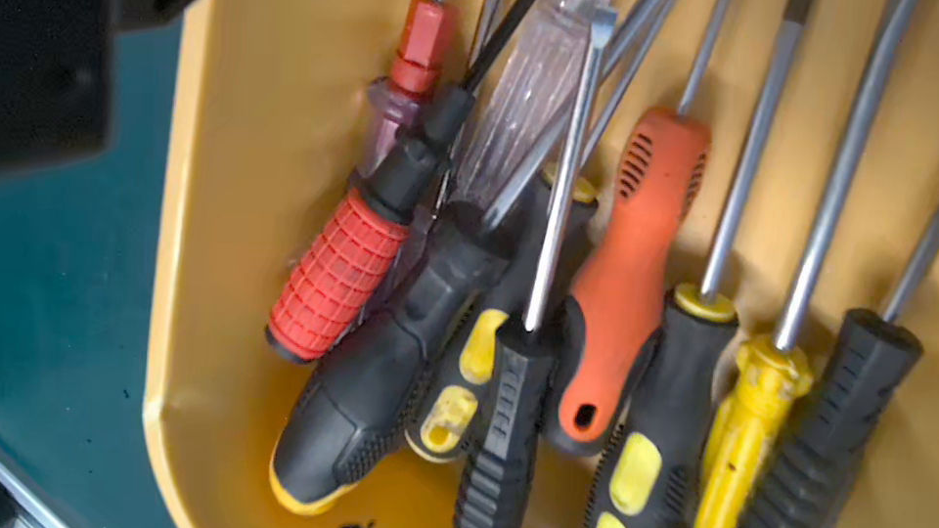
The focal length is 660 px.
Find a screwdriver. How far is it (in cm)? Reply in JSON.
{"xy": [639, 492], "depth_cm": 15.7}
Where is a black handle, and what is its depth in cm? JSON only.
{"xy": [495, 480], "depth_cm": 16.1}
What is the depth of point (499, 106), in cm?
15.2
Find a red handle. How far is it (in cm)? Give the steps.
Position in the image: (338, 272)
Opposite edges: (284, 354), (378, 214)
Size in pixels = sqrt((378 - 284)^2 + (354 - 214)^2) = 169 px
Real size: about 4.0 cm
Distance from the camera = focal length * real size / size in pixels = 660 * 4.0 / 169 = 15.6 cm
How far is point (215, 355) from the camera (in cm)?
15.6
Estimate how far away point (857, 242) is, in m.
0.148
